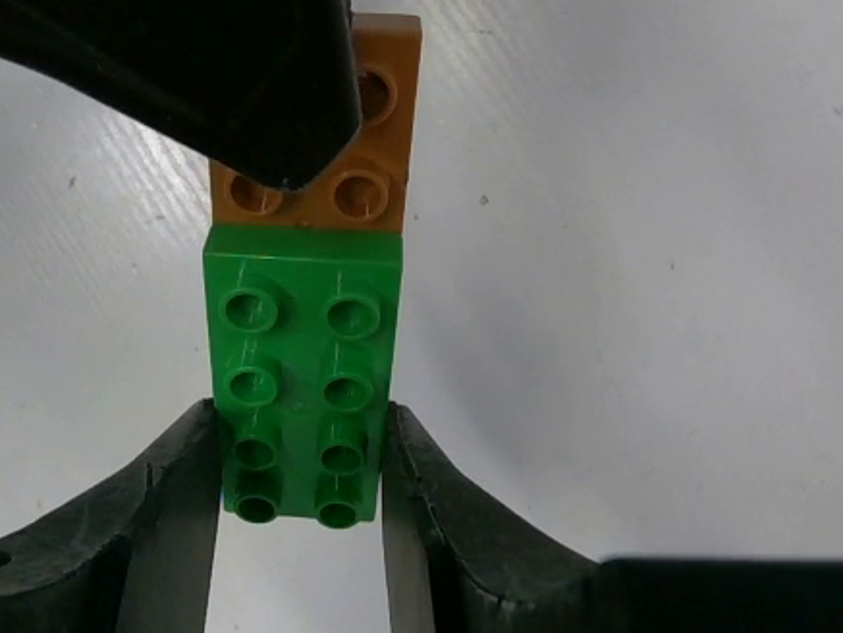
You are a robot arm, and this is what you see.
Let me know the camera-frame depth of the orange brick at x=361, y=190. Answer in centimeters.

approximately 12cm

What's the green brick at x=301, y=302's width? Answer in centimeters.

approximately 3cm

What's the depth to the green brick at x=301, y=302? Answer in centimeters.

approximately 12cm

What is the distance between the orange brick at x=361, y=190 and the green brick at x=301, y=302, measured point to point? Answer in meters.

approximately 0.02m

